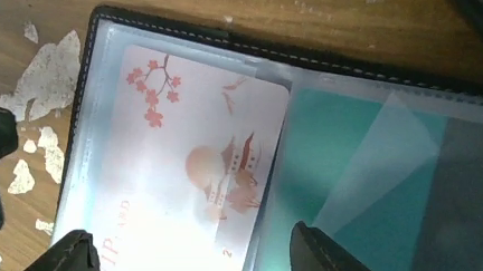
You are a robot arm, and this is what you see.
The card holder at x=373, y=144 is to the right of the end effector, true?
yep
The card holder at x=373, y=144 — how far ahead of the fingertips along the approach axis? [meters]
approximately 0.014 m
